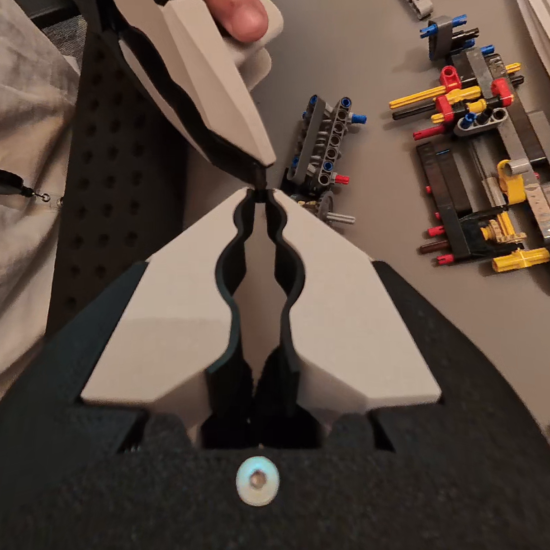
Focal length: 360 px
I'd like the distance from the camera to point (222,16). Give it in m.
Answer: It's about 0.127 meters away.
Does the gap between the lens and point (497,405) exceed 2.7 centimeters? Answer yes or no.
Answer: yes
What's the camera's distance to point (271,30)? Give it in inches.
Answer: Roughly 5.5 inches from the viewpoint.
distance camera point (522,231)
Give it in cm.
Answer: Somewhere near 18.3 centimeters.
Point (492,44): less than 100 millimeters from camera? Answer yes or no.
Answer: no
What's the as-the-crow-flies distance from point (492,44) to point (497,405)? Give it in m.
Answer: Just about 0.229 meters.
